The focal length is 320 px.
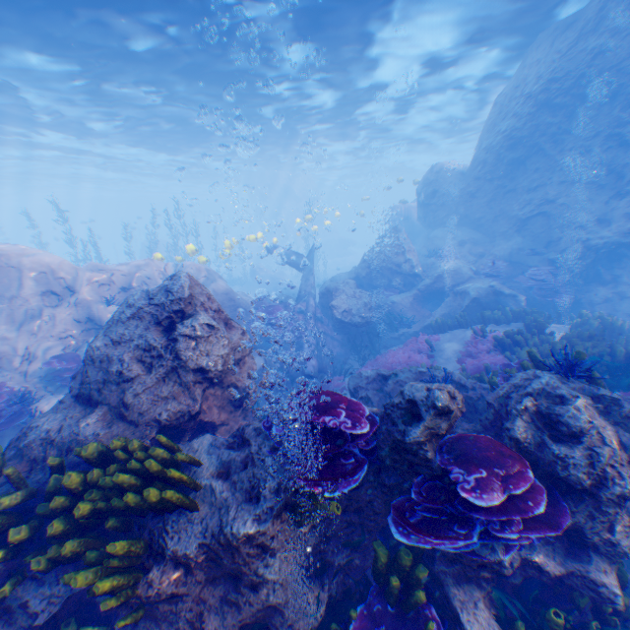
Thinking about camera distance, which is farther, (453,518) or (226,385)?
(226,385)

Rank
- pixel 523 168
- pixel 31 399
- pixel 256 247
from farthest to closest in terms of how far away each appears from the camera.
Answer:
pixel 256 247, pixel 523 168, pixel 31 399

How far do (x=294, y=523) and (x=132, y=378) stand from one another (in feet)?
9.55

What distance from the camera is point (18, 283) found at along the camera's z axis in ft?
32.2

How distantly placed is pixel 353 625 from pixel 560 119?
17.9 metres

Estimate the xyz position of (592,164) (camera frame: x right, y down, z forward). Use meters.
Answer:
(11.24, -6.09, 12.78)

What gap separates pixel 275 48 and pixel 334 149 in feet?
66.9

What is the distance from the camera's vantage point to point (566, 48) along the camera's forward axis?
12.0m

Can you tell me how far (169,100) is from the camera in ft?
60.2

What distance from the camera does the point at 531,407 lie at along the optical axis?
385 centimetres

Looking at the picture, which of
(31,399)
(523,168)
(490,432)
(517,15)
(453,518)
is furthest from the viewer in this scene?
(523,168)

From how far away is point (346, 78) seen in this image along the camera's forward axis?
1662 cm

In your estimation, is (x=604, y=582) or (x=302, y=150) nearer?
(x=604, y=582)

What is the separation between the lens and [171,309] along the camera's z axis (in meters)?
5.01

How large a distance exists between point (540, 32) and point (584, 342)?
13.8 meters

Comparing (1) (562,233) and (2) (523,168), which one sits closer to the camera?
(1) (562,233)

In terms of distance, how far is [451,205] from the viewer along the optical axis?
18.0m

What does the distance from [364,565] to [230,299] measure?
36.1ft

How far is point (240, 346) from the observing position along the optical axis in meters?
5.85

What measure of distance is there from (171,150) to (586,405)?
1378 inches

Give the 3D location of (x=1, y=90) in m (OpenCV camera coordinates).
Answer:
(-15.86, -11.38, 15.94)

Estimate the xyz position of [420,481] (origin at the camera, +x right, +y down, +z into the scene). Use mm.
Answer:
(1170, 1845, 3482)

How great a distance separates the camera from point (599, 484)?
3.34m
